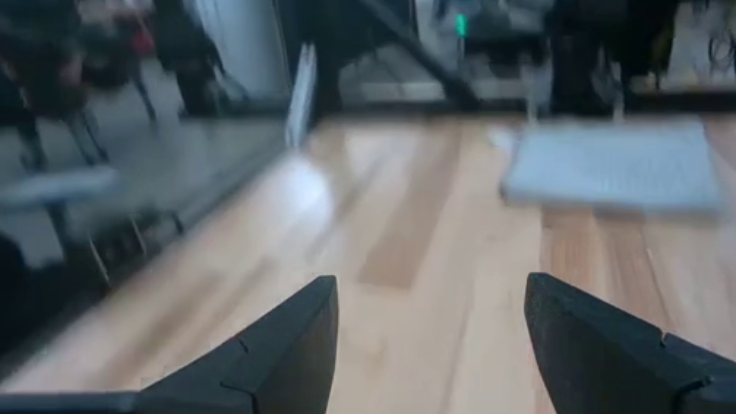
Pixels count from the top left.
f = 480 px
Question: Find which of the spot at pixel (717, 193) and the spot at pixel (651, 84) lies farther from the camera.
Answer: spot at pixel (651, 84)

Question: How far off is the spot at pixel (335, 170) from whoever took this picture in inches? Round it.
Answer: 22

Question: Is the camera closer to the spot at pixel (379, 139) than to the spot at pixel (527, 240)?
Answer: nope

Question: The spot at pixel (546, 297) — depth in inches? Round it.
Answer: 4

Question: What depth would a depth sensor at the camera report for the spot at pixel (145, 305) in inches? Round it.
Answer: 14

